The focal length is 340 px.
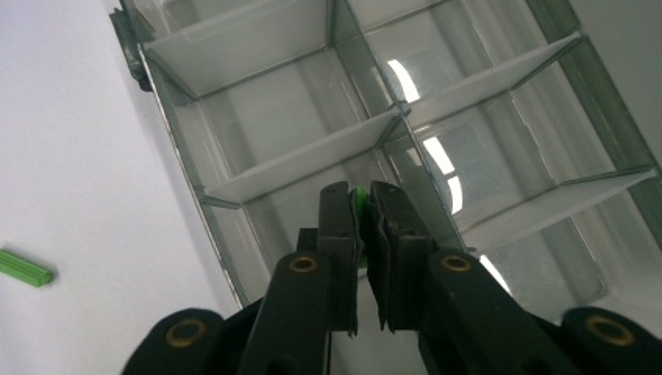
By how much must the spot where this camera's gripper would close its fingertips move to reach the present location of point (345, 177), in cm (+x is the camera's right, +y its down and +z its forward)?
(-0.2, -1.1, 2.8)

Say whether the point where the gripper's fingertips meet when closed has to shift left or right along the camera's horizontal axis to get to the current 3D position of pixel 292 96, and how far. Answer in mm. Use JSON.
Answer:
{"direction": "left", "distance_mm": 25}

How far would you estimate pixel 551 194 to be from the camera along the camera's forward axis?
132 millimetres

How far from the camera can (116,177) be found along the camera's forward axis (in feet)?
0.46

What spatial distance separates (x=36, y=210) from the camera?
136 millimetres

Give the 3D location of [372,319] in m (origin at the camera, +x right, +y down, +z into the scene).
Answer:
(0.017, 0.052, 0.134)

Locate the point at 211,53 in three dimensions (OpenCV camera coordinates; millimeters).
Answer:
(-41, -46, 117)

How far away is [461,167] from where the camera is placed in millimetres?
142

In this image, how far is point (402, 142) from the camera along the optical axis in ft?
0.37

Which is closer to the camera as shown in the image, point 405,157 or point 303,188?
point 405,157

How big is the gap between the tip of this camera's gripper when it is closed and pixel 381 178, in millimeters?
32

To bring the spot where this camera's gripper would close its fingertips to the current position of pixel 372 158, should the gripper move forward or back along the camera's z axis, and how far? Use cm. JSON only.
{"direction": "forward", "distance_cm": 2.8}

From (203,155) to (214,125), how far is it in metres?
0.01

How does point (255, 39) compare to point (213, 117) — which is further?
point (213, 117)

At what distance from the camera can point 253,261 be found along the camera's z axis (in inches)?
5.35

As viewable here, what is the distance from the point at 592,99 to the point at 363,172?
82 millimetres

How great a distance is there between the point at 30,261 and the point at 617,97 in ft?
0.71

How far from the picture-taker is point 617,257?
0.458 ft

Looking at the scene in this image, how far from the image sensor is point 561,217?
98 millimetres

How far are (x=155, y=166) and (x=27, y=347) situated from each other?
84mm

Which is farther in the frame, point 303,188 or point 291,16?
point 303,188

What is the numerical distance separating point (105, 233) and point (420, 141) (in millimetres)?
134

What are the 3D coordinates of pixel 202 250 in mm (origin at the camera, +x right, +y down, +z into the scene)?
(-52, 25, 136)

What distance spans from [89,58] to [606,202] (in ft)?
0.75

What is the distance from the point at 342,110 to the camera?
0.471 ft
